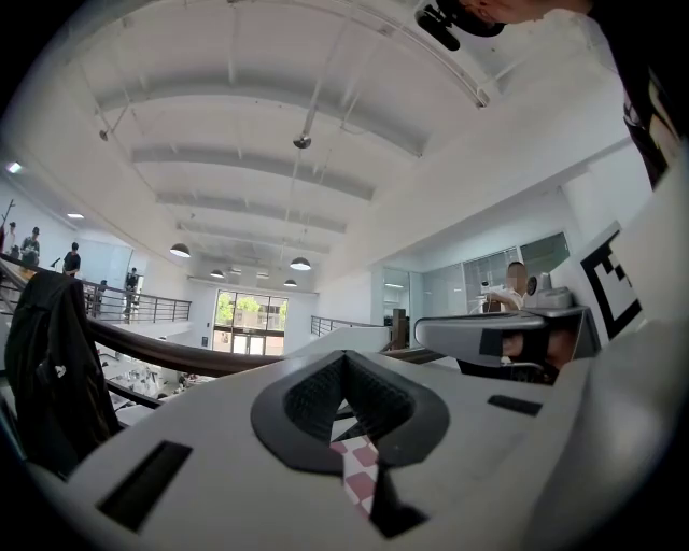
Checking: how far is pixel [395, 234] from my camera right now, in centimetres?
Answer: roughly 258.0 cm
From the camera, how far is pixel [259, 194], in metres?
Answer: roughly 3.254 m
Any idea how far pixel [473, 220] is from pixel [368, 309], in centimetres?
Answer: roughly 250.9 cm
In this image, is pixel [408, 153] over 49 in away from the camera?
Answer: yes
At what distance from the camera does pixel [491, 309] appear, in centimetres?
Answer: roughly 114.0 cm
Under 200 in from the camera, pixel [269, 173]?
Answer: yes
